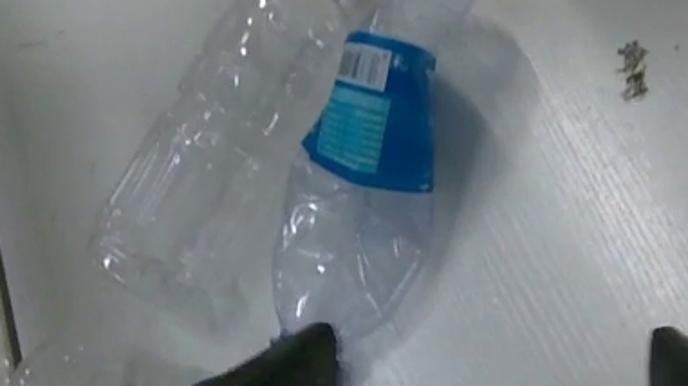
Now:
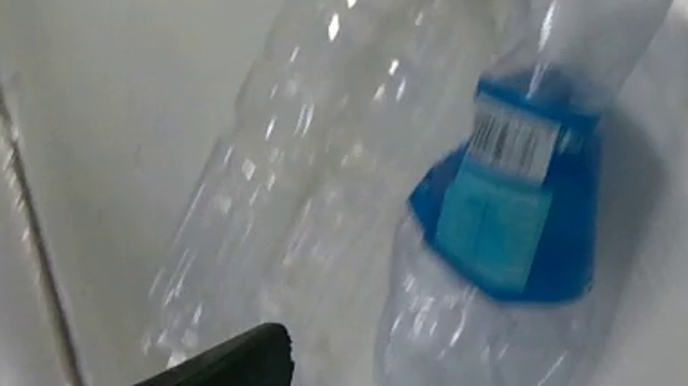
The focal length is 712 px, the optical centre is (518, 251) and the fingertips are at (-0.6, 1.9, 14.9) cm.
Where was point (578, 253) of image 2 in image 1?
[416, 156]
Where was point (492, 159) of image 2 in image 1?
[350, 80]
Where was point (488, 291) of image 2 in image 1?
[350, 179]
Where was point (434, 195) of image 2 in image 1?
[316, 129]
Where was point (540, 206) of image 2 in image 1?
[383, 106]
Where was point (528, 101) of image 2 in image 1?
[371, 34]
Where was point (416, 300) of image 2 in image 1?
[302, 204]
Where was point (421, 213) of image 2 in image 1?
[308, 145]
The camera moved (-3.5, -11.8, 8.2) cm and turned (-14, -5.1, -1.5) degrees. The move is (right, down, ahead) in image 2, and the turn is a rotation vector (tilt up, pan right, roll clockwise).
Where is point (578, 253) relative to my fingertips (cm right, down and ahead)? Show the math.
In image 1: (416, 156)
Lens distortion: small
Corrected for the turn = (416, 156) rotated by (14, 5.1, 1.5) degrees = (481, -31)
Shift in y = -31 − 253 = -284 px
Pixels from centre = -31 − 251 = -282 px
Depth = (focal length × move down − pixels from centre × move ahead) ÷ shift = (712 × (-11.8) − (-282) × 8.2) ÷ (-284) = (-8401.6 − (-2312.4)) ÷ (-284) = -6089.2 ÷ (-284) = 21.4 cm
Right of the camera = (x − centre x) × depth ÷ focal length = (578 − 518) × 21.4 ÷ 712 = 1.8 cm
Down from the camera = (y − centre y) × depth ÷ focal length = (253 − 251) × 21.4 ÷ 712 = 0.1 cm
Offset = (right, down, depth) − fingertips = (1.8, 0.1, 21.4) − (-0.6, 1.9, 14.9) = (2.4, -1.8, 6.5) cm
Between the fingers? no
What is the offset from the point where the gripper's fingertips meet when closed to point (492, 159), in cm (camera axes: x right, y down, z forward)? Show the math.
In image 1: (350, 80)
Lens distortion: small
Corrected for the turn = (350, 80) rotated by (14, 5.1, 1.5) degrees = (410, -119)
Shift in y = -119 − 159 = -278 px
Pixels from centre = -119 − 251 = -370 px
Depth = (focal length × move down − pixels from centre × move ahead) ÷ shift = (712 × (-11.8) − (-370) × 8.2) ÷ (-278) = (-8401.6 − (-3034)) ÷ (-278) = -5367.6 ÷ (-278) = 19.3 cm
Right of the camera = (x − centre x) × depth ÷ focal length = (492 − 518) × 19.3 ÷ 712 = -0.7 cm
Down from the camera = (y − centre y) × depth ÷ focal length = (159 − 251) × 19.3 ÷ 712 = -2.5 cm
Offset = (right, down, depth) − fingertips = (-0.7, -2.5, 19.3) − (-0.6, 1.9, 14.9) = (-0.1, -4.4, 4.4) cm
Between the fingers? no
